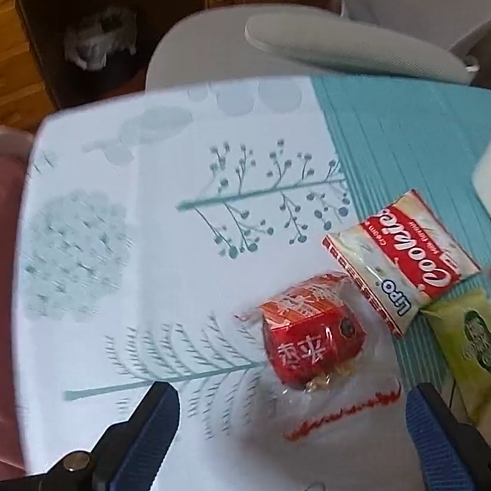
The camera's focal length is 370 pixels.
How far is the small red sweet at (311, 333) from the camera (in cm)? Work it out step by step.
Actual size ≈ 4.5 cm
Endpoints: (265, 349), (357, 318)
Apparent size = √((357 - 265)² + (349 - 318)²) = 97 px
Depth = focal length × actual size / apparent size = 370 × 4.5 / 97 = 17.2 cm
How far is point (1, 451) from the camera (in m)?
0.29
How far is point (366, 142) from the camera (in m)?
0.24
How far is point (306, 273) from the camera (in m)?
0.20
